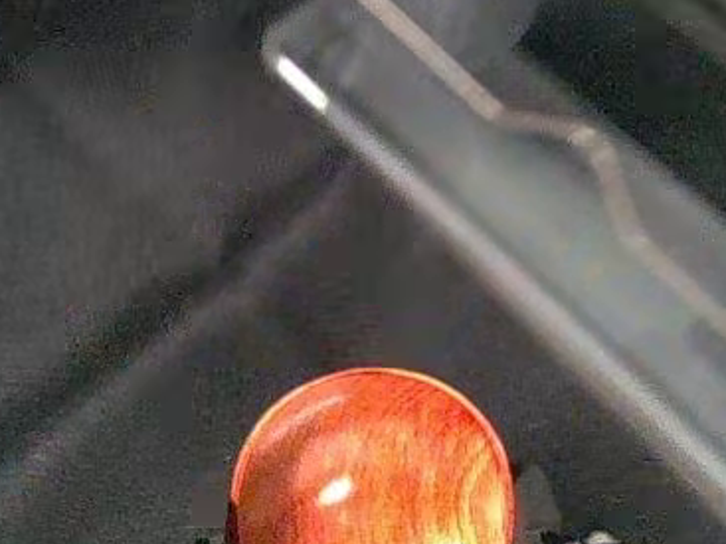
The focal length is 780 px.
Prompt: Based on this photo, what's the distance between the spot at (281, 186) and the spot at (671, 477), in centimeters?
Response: 15.2

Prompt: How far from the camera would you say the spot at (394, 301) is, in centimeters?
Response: 25.5

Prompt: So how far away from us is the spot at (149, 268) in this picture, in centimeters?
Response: 25.3

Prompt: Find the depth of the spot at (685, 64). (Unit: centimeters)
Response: 29.6

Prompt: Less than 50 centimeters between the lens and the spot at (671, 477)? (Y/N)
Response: Y.

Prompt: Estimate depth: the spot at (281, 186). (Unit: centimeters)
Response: 26.5

